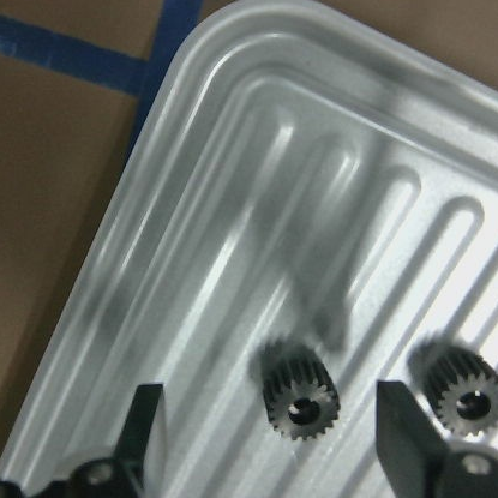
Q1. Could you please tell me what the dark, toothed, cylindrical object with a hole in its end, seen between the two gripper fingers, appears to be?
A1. A small gear

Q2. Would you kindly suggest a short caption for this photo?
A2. Gripper over small gears on a metallic tray

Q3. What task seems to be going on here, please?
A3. The gripper seems to be positioned to pick up or place a small toothed part.

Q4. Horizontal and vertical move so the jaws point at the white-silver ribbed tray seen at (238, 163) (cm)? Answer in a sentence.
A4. That's 0.9 cm to the left and 7.1 cm up.

